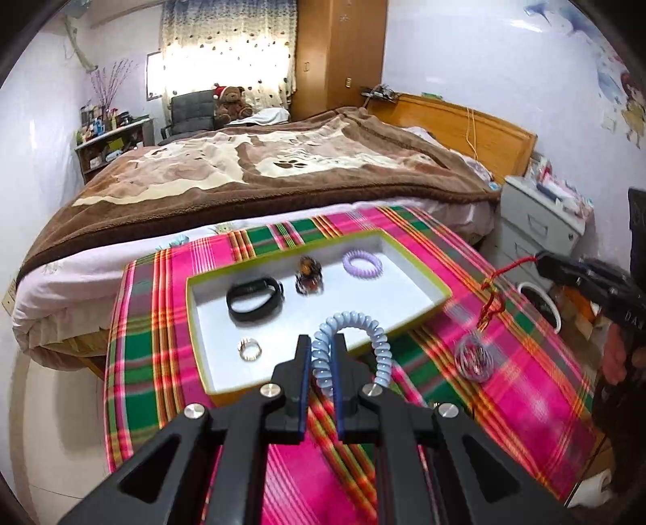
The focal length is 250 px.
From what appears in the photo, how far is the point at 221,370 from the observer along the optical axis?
0.213 meters

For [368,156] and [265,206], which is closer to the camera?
[265,206]

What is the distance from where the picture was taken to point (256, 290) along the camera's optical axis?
28.7cm

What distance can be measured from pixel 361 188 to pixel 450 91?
1401mm

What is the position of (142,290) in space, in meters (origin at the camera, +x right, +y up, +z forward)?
(-0.242, -0.018, 0.276)

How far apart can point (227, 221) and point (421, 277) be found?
401 millimetres

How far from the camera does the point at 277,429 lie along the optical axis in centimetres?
6.7

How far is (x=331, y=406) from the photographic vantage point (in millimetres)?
197

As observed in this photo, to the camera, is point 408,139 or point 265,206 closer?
point 265,206

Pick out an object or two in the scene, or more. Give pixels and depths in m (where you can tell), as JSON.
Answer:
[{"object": "yellow-green tray", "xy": [438, 285], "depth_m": 0.285}, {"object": "black band", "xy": [254, 299]}, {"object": "red cord", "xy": [495, 299]}, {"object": "small ring", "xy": [249, 349]}, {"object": "purple coil bracelet", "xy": [362, 263]}, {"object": "pale blue coil bracelet", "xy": [365, 329]}]

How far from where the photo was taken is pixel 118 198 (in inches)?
21.50

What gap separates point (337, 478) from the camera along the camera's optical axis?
0.148 metres

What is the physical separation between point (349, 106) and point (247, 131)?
90.6 centimetres

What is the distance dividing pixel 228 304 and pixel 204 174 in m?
0.699

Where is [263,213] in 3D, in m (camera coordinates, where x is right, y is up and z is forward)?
(-0.123, 0.142, 0.522)

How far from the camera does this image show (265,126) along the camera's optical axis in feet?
5.188

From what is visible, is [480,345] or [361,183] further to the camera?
[361,183]

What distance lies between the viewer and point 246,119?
192.0cm
